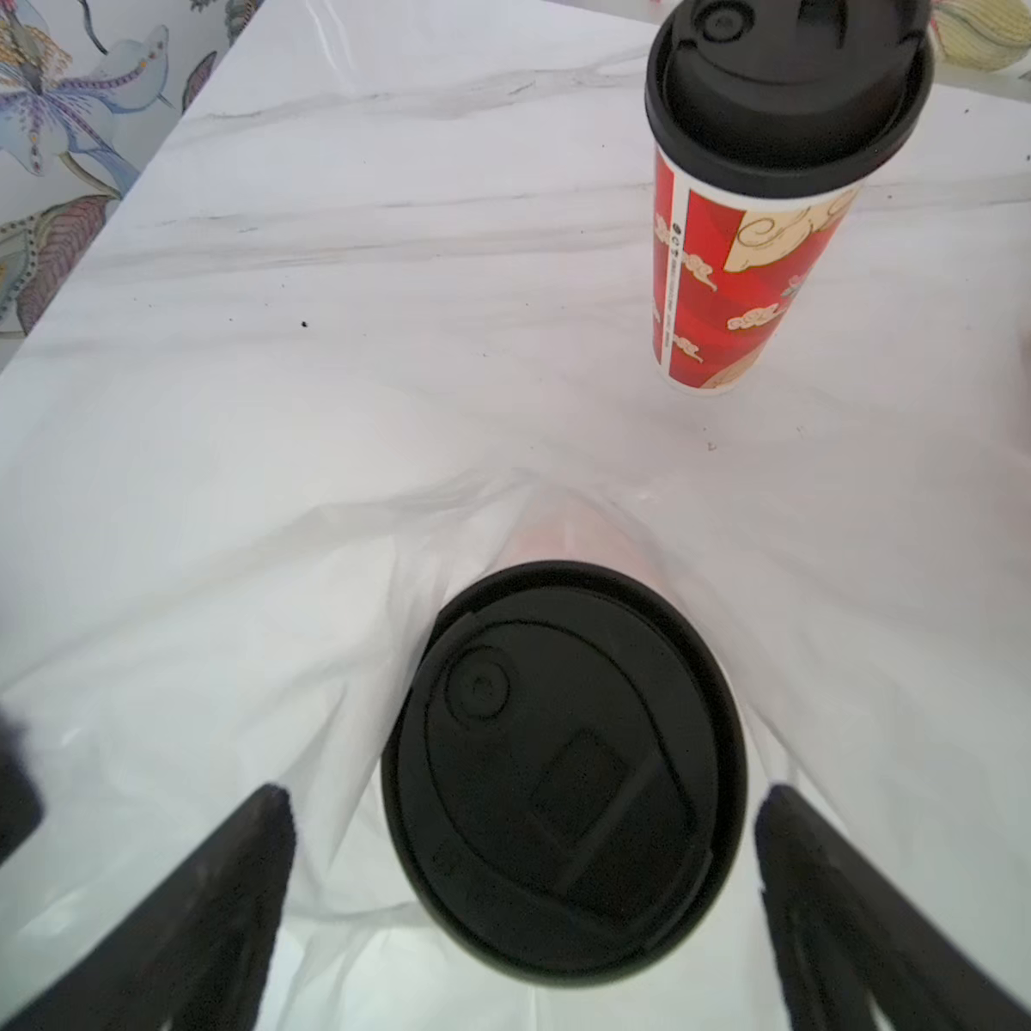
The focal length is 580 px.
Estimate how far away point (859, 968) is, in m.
0.070
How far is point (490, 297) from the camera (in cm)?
38.0
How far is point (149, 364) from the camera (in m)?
0.406
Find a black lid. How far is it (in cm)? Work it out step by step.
Pixel: (789, 88)
Edge pixels: (645, 99), (925, 99)
Apparent size = 925 - 645 = 280 px
True size ~ 8.4 cm
Depth = focal length * true size / apparent size = 580 * 8.4 / 280 = 17.4 cm
